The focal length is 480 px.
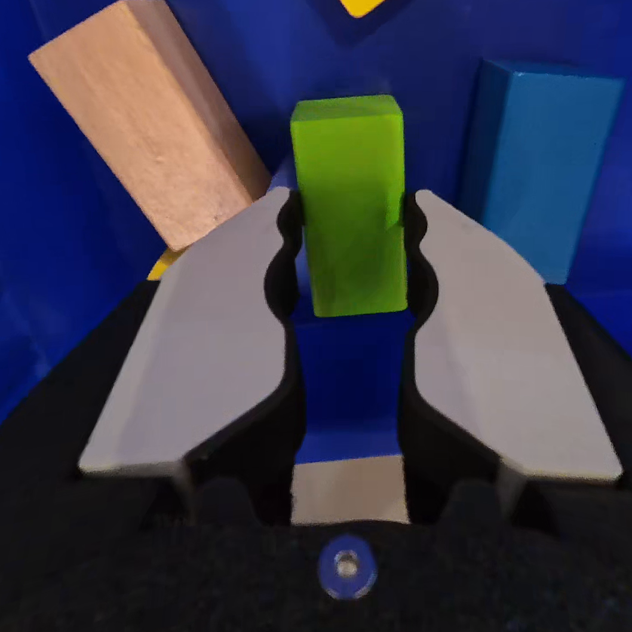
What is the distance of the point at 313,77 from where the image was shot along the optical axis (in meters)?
0.138

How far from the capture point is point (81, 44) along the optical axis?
109 mm

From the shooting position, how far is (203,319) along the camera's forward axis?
0.087 metres

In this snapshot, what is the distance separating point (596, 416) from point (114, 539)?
0.210 feet

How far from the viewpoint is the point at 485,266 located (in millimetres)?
94

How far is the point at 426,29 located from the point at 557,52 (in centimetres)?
4.1

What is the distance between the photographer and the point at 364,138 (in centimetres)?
11.9

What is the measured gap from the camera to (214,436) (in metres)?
0.070

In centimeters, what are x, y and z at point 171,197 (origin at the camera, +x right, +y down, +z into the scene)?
(-3.9, -3.4, 13.2)

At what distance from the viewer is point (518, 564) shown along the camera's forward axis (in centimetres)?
5.3

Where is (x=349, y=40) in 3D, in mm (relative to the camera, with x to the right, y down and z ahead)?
(10, -83, 130)

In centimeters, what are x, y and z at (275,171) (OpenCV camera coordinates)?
(-1.3, -5.0, 15.7)

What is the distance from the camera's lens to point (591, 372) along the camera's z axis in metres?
0.075

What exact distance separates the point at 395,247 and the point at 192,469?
0.290ft

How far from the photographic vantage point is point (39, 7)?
130 millimetres
